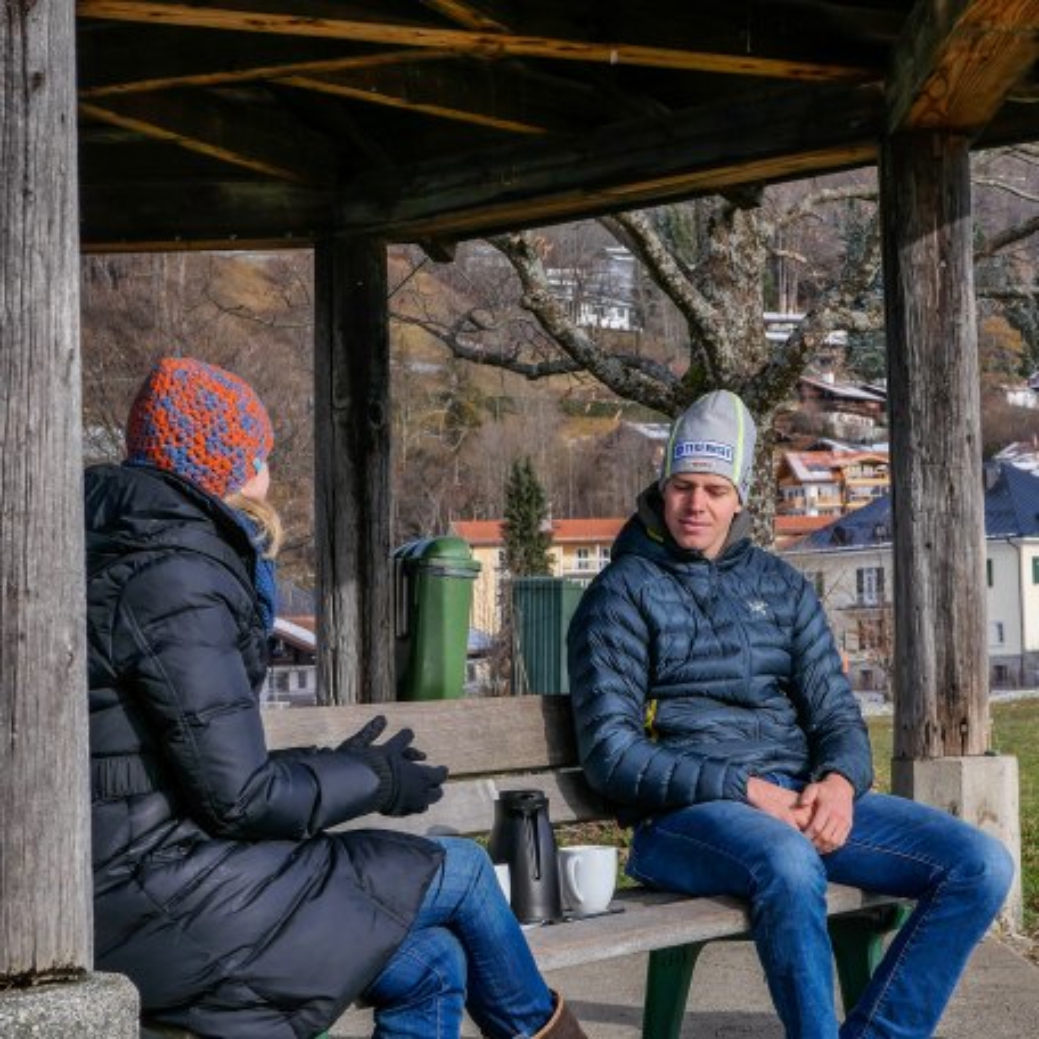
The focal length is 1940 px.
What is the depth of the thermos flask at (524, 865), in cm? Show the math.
Opposite edges: (517, 789), (529, 925)
Physical span ≈ 28.3 cm
Apparent span = sqrt((529 - 517)^2 + (925 - 789)^2) = 137 px
Depth = focal length * physical span / apparent span = 1940 * 28.3 / 137 = 400.7 cm
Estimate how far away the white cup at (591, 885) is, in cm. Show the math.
Opposite edges: (588, 844), (588, 916)
Physical span ≈ 15.3 cm
Apparent span = 916 - 844 = 72 px
Depth = focal length * physical span / apparent span = 1940 * 15.3 / 72 = 412.2 cm
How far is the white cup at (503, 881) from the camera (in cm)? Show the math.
Opposite edges: (497, 863), (509, 904)
Physical span ≈ 8.8 cm
Apparent span = sqrt((509 - 497)^2 + (904 - 863)^2) = 43 px
Depth = focal length * physical span / apparent span = 1940 * 8.8 / 43 = 397.0 cm
